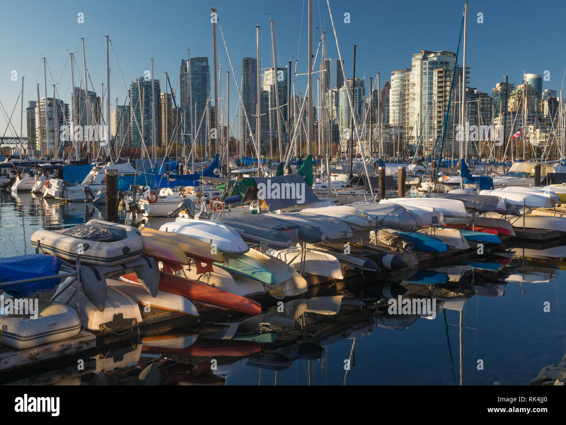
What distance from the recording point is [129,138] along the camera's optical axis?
156 feet

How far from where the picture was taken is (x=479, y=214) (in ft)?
74.0

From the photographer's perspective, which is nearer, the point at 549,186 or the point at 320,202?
the point at 320,202

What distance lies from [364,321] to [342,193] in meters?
16.7

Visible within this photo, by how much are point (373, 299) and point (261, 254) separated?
10.5 ft

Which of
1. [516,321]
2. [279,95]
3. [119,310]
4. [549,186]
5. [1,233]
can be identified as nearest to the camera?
[119,310]

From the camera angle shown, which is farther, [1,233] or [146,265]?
[1,233]

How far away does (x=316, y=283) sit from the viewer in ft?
45.6

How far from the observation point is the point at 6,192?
4633 cm

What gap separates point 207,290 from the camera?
1109 cm

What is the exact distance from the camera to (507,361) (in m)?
9.15

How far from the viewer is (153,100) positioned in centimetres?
4174

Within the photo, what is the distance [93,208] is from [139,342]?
24.1 metres

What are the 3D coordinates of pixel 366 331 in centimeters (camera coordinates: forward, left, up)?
(1081, -182, -258)

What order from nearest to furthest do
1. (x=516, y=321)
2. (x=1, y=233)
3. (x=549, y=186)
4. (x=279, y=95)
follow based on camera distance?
1. (x=516, y=321)
2. (x=1, y=233)
3. (x=549, y=186)
4. (x=279, y=95)

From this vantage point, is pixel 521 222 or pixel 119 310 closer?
pixel 119 310

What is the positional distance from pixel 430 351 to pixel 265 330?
3.39m

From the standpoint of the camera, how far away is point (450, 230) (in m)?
18.8

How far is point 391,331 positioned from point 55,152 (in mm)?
64078

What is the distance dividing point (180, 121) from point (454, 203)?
21.4m

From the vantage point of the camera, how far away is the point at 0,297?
8.93 meters

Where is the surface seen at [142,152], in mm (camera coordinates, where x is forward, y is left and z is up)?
(43669, 12291, 5270)

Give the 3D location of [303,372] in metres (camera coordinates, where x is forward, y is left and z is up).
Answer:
(8.74, -0.36, -2.79)
